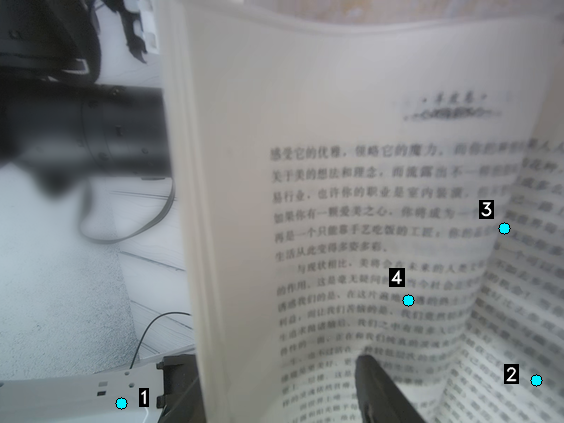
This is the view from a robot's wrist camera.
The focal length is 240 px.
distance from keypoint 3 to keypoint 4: 4.2 cm
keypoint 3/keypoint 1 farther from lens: keypoint 1
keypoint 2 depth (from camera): 7.6 cm
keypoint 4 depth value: 9.5 cm
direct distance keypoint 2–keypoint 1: 37.9 cm
